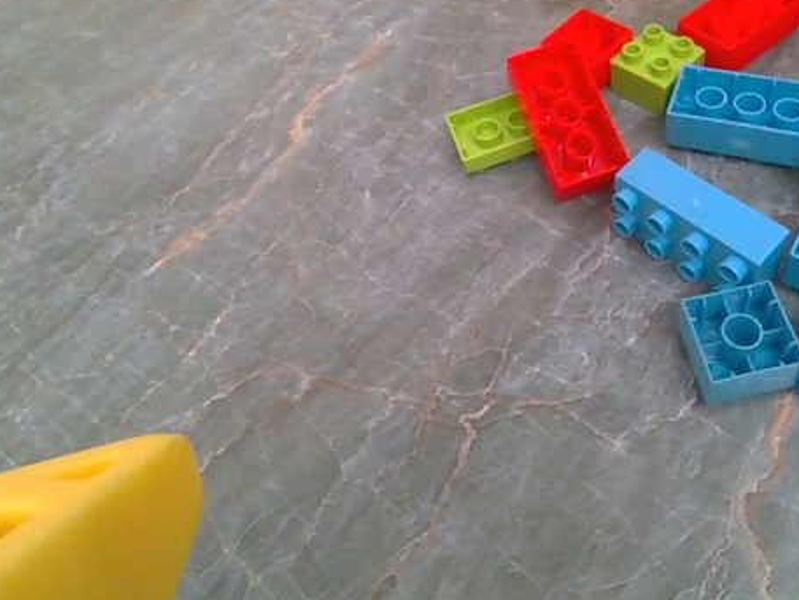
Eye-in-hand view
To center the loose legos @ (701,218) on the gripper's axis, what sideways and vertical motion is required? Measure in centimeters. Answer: Right by 7 cm, then down by 4 cm
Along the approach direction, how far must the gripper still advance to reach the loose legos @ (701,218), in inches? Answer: 6 in
